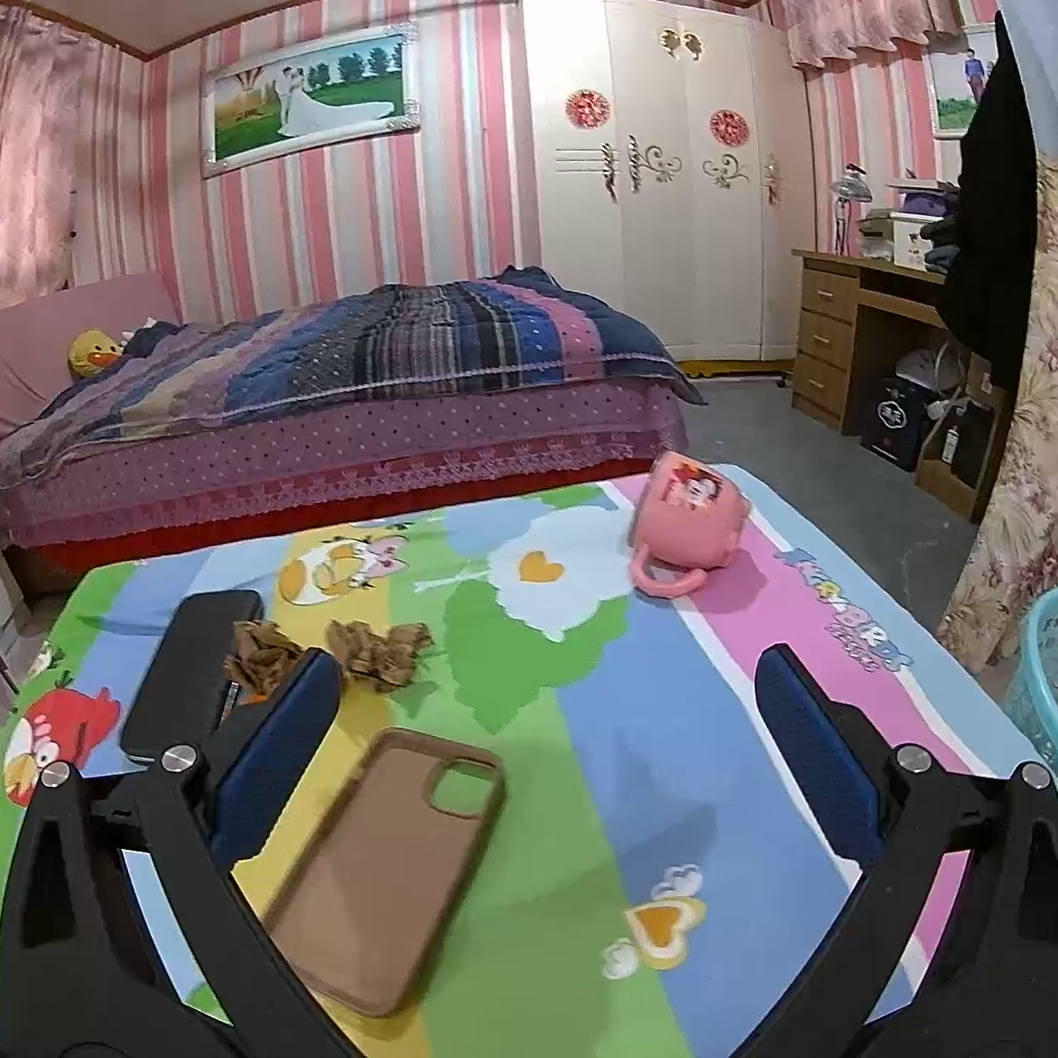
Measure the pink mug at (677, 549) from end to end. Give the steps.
Actual span: about 9.7 cm
Edge pixels: (658, 598), (711, 468)
Apparent span = sqrt((711 - 658)^2 + (598 - 468)^2) = 140 px
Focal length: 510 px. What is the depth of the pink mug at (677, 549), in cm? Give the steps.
Distance from the camera = focal length * actual span / apparent span = 510 * 9.7 / 140 = 35.3 cm
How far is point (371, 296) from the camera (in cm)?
221.3
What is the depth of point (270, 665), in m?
0.27
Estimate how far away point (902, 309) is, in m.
1.34
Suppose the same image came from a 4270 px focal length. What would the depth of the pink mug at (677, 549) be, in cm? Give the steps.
Distance from the camera = focal length * actual span / apparent span = 4270 * 9.7 / 140 = 295.9 cm
